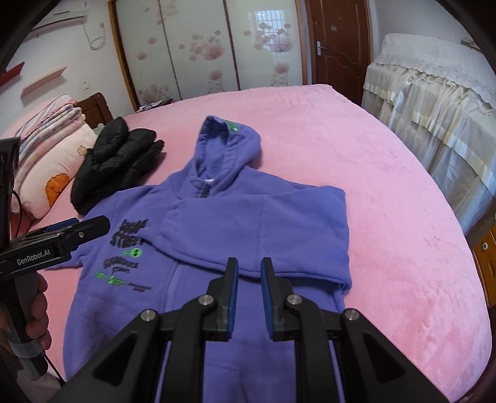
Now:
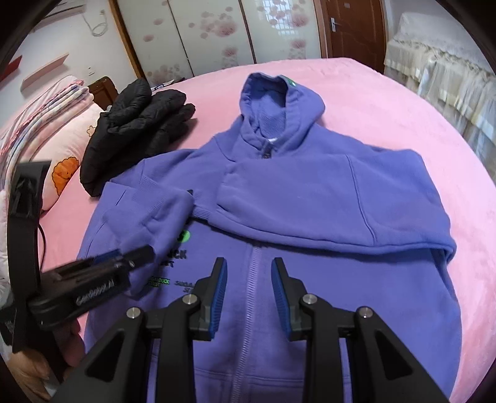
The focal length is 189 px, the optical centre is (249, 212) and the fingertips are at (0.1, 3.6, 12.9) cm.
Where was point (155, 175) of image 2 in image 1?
[125, 205]
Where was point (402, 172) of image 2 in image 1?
[310, 209]
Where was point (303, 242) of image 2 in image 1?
[204, 263]
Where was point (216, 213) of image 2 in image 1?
[157, 238]
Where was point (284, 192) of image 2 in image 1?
[204, 226]
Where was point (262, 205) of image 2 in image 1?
[187, 235]
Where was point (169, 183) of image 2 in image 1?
[133, 213]
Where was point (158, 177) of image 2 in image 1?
[127, 207]
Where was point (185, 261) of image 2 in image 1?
[137, 270]
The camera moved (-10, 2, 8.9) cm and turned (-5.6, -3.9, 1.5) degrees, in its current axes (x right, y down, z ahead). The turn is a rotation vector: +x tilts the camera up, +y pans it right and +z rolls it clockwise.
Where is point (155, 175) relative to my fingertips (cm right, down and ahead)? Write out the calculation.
Match in image 1: (125, 205)
Lens distortion: too large to triangulate
Depth ~ 30.8 cm
Right of the camera ~ -17.0 cm
Down from the camera ~ -6.7 cm
From the fingertips = (right, down, depth) - fingertips = (-17.0, -6.7, 30.8) - (0.1, 3.6, 12.9) = (-17.1, -10.3, 17.9) cm
Between the fingers? no
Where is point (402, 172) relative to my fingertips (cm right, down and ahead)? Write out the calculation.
Match in image 1: (310, 209)
Lens distortion: too large to triangulate
Depth ~ 20.0 cm
Right of the camera ~ 22.0 cm
Down from the camera ~ -5.7 cm
From the fingertips = (right, down, depth) - fingertips = (22.0, -5.7, 20.0) - (0.1, 3.6, 12.9) = (21.9, -9.3, 7.1) cm
Between the fingers? no
